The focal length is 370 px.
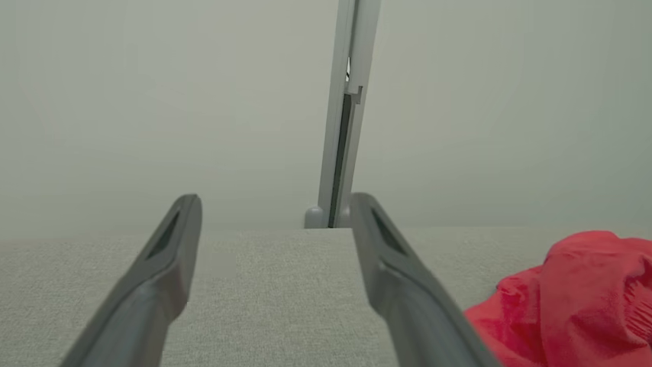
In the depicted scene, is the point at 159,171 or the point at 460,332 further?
the point at 159,171

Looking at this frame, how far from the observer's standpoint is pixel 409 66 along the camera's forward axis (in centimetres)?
74.4

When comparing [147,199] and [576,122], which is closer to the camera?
[147,199]

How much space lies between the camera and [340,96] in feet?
2.453

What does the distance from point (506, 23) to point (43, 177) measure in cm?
95.1

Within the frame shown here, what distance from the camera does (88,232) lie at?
2.387ft

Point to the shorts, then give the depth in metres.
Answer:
(582,315), 0.259 metres

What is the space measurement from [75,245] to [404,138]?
62.8 cm

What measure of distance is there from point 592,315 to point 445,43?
0.605 metres

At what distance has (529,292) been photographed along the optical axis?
346 mm

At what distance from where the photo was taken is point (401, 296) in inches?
3.04

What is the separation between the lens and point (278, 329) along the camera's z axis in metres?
0.307

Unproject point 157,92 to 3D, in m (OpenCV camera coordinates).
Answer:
(-0.310, -0.168, 0.656)

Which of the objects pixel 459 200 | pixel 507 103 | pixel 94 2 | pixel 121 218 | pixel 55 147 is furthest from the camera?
pixel 459 200

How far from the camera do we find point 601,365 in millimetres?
245

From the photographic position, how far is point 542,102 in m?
0.836

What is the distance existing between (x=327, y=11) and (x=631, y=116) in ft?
2.444

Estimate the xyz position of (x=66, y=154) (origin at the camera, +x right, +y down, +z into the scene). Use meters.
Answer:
(-0.494, -0.055, 0.656)
